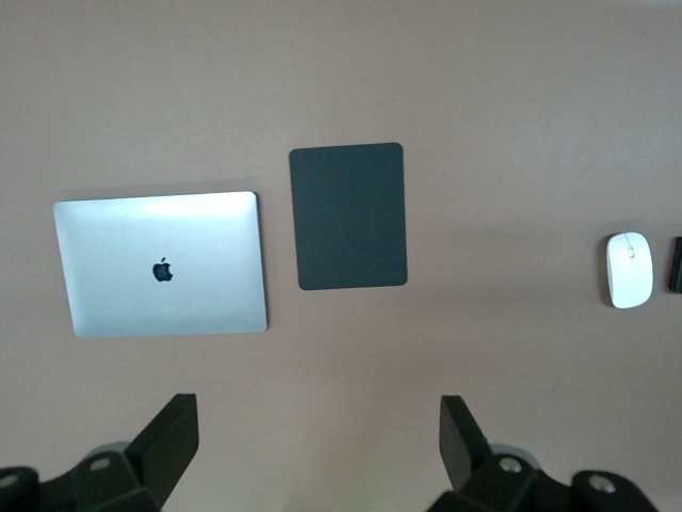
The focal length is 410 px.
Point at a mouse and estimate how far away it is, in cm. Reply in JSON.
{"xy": [629, 271], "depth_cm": 58.7}
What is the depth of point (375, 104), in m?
0.581
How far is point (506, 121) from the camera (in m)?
0.581
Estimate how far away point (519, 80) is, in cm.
57.2
